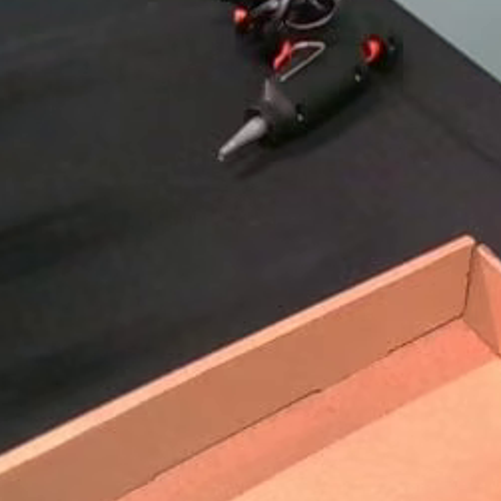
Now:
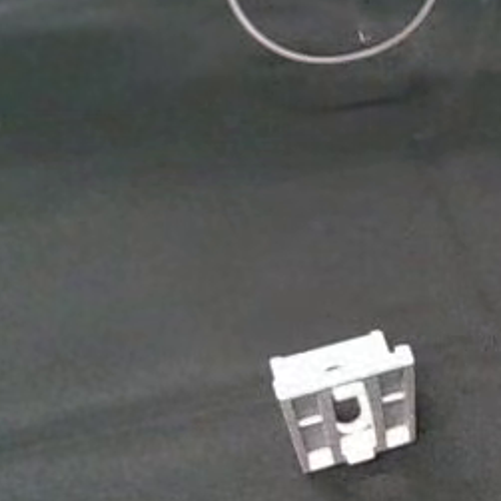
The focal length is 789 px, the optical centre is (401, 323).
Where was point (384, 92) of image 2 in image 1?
out of view
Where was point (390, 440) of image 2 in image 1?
out of view
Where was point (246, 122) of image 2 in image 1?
out of view
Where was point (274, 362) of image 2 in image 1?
out of view
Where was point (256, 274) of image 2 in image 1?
out of view
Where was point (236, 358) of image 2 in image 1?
out of view
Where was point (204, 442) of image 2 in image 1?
out of view
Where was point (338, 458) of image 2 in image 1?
out of view
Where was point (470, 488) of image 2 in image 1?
out of view
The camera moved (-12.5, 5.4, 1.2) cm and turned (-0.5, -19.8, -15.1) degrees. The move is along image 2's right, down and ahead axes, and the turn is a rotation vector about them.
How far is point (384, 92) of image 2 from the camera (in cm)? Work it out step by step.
Same point in image 1: out of view, so can't triangulate
Depth ~ 33.3 cm
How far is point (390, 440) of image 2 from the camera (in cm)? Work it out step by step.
Same point in image 1: out of view, so can't triangulate
Depth ~ 22.3 cm
